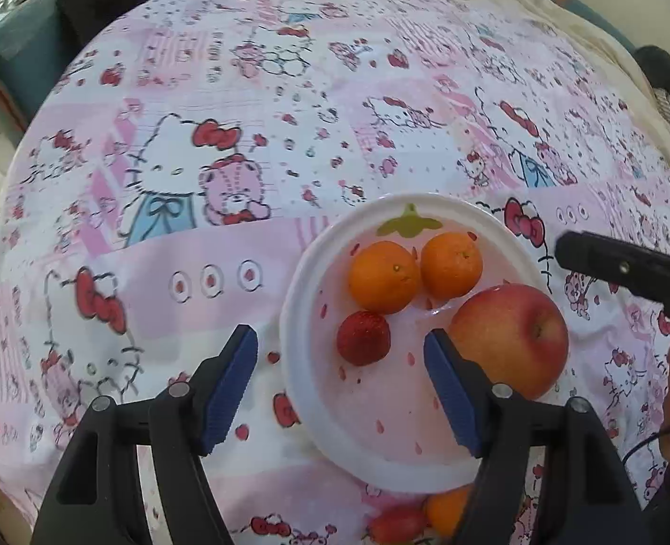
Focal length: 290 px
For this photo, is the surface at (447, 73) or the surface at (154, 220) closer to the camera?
the surface at (154, 220)
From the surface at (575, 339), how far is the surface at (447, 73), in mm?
316 mm
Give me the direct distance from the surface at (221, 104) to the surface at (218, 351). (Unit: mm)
206 mm
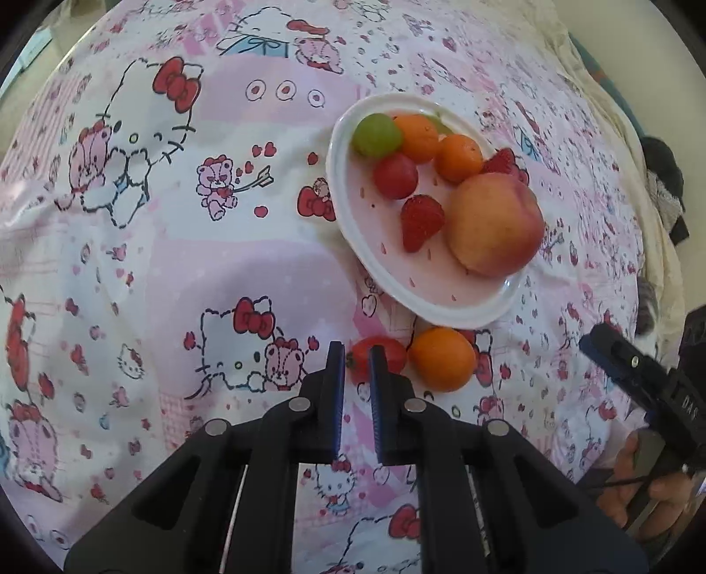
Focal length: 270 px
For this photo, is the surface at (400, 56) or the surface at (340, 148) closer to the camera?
the surface at (340, 148)
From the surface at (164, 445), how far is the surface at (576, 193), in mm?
531 mm
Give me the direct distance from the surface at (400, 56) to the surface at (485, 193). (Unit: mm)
199 mm
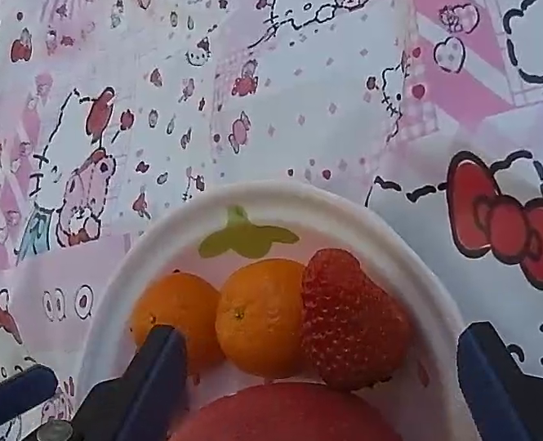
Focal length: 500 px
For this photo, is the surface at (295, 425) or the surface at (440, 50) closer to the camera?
the surface at (295, 425)
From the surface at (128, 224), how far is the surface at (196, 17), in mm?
130 mm
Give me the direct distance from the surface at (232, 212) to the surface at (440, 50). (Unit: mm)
106 mm
